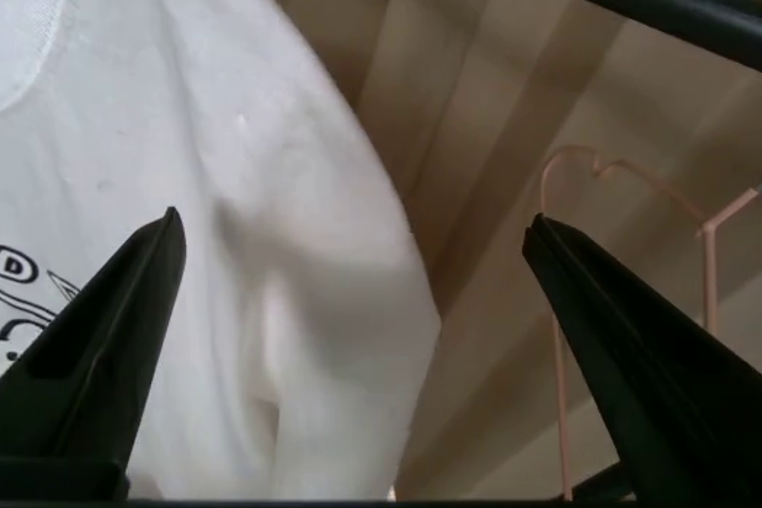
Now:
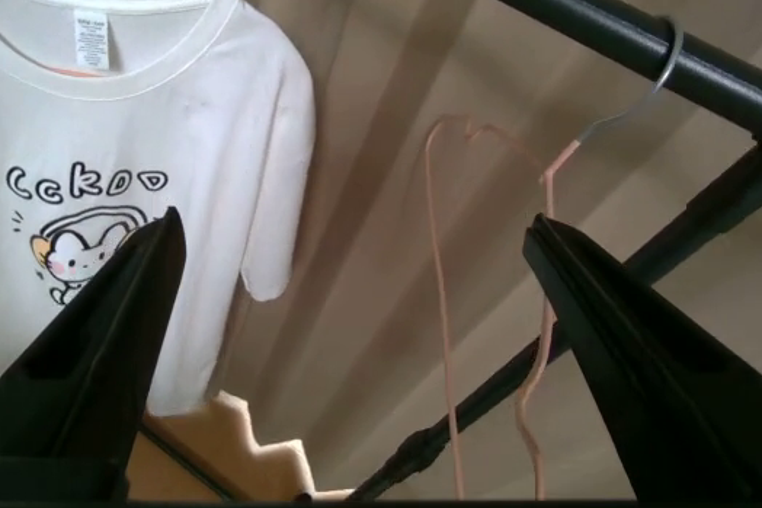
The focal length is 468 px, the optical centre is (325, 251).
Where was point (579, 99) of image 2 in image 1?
[752, 137]
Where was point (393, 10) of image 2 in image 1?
[518, 44]
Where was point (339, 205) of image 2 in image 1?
[449, 247]
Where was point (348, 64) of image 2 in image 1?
[466, 101]
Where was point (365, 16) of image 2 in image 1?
[487, 51]
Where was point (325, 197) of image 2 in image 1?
[433, 237]
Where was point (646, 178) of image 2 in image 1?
out of view
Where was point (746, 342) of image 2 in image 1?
out of view
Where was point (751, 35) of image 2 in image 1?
out of view
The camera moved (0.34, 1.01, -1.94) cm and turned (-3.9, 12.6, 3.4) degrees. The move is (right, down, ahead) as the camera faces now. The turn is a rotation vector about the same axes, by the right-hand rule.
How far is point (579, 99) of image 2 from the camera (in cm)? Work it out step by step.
In image 1: (752, 137)
Lens distortion: too large to triangulate
Estimated depth ≈ 45.5 cm
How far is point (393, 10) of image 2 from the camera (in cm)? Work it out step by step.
In image 1: (518, 44)
Lens distortion: small
Corrected for the turn = (518, 44) rotated by (3.9, -12.6, -3.4) degrees = (397, 11)
Parallax in x = 397 - 393 = 4 px, too small to triangulate
Estimated depth ≈ 50.9 cm
